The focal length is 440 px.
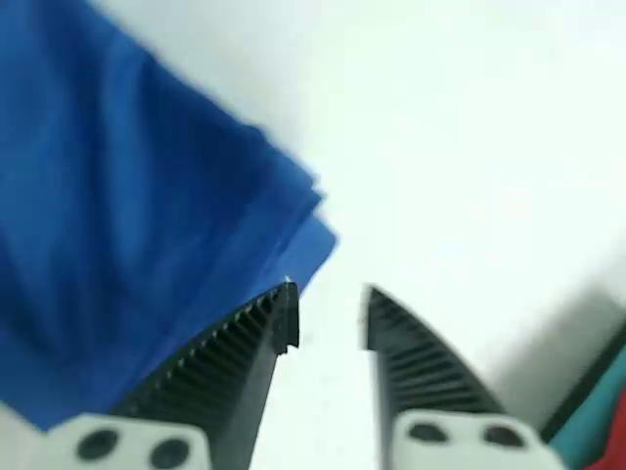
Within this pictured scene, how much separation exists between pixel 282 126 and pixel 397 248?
80mm

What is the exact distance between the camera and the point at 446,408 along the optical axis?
83 millimetres

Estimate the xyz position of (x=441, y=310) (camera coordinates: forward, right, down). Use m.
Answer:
(0.218, 0.059, 0.037)

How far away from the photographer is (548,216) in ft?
0.736

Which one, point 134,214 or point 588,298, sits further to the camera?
point 588,298

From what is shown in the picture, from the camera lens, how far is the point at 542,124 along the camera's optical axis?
0.223 meters

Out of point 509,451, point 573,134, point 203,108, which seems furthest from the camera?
point 573,134

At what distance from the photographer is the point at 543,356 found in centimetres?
22.6

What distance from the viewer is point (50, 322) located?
189mm

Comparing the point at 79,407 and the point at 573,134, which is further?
the point at 573,134

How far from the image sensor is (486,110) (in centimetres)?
21.9

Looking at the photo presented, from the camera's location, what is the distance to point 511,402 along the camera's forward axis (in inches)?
8.81

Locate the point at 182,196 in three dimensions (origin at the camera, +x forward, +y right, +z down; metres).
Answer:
(0.194, -0.062, -0.017)

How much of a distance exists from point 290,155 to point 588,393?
0.629 ft

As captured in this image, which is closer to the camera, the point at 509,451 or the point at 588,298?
the point at 509,451

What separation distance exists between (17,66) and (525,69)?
232 millimetres

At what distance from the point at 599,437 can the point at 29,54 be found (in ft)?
0.972

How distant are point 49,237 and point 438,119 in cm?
18.4

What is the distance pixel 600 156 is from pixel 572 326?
89 mm

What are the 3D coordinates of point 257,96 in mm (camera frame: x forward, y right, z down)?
(204, -30, -64)

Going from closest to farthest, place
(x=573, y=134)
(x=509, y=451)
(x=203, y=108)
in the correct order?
1. (x=509, y=451)
2. (x=203, y=108)
3. (x=573, y=134)

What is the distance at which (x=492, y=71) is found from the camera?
0.219 meters

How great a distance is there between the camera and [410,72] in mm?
213
